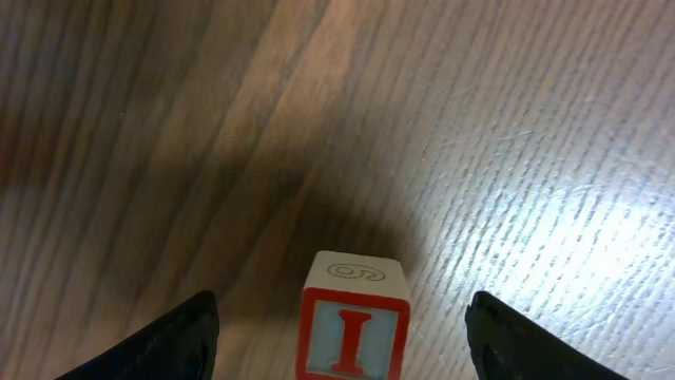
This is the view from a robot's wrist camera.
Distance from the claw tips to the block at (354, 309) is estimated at 0.006 meters.
